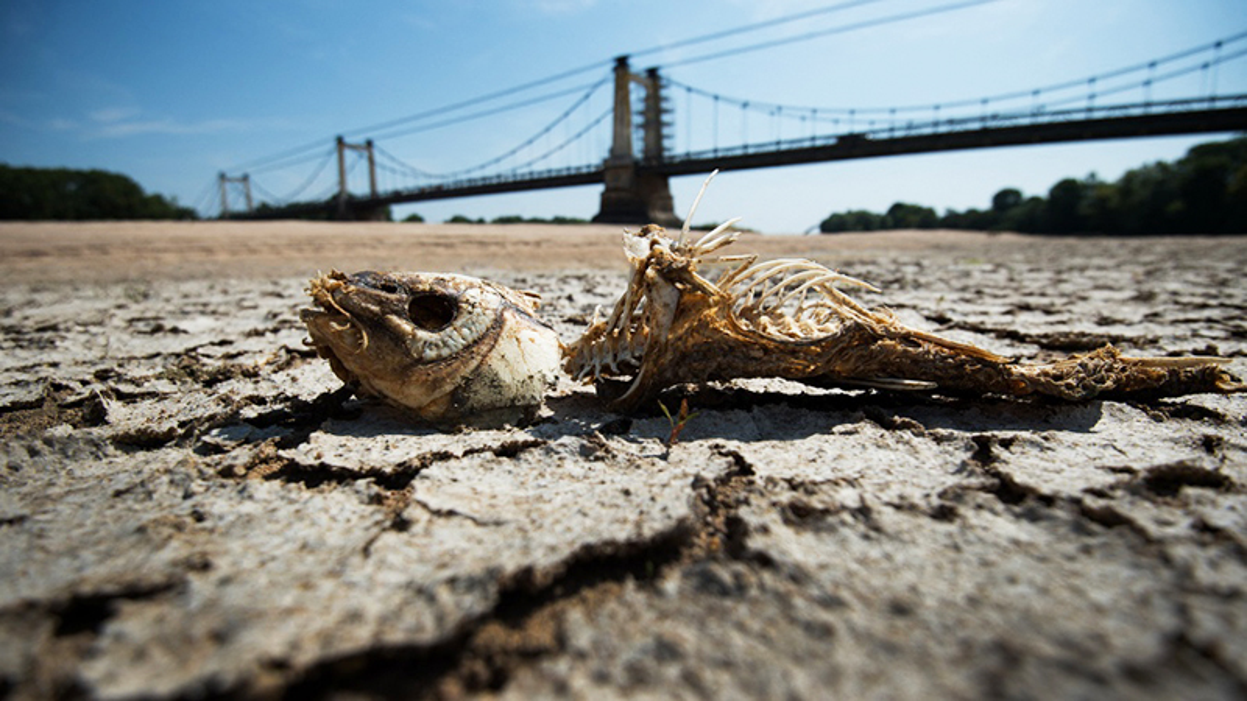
How much jaw opening does the fish head require?
(1) 1.0 inches
(2) 2.1 inches

(2) 2.1 inches

What's the overall length of the dead fish skeleton at (817, 334)?
(1) 15.2 inches
(2) 9.7 inches

(2) 9.7 inches

Okay, and how long is the fish head?
(1) 3.8 inches
(2) 2.2 inches

(1) 3.8 inches

